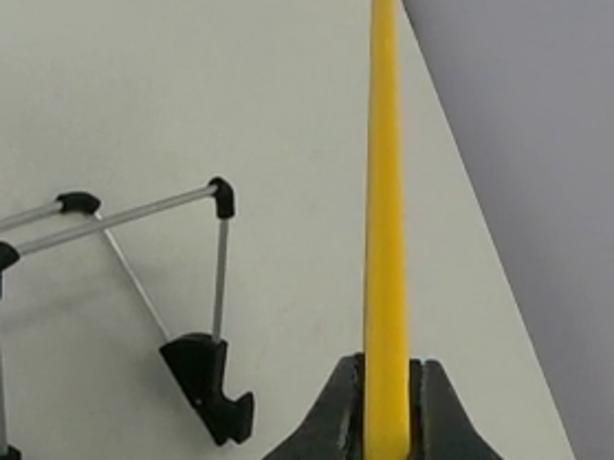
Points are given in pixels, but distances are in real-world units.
| the point at (x=436, y=45) distance from the point at (x=273, y=289) | 0.50m |
| the point at (x=509, y=238) z-depth | 0.95m |
| the point at (x=511, y=155) depth value | 0.95m |
| sensor-to-point at (x=489, y=454) distance | 0.10m |
| further back: the point at (x=273, y=289) or the point at (x=436, y=45) | The point at (x=436, y=45) |
| nearer to lens (the point at (x=436, y=78) / the point at (x=7, y=73)) | The point at (x=7, y=73) |
